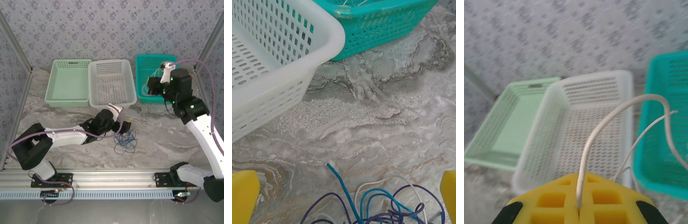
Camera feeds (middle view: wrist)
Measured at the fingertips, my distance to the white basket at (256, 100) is 76 millimetres.
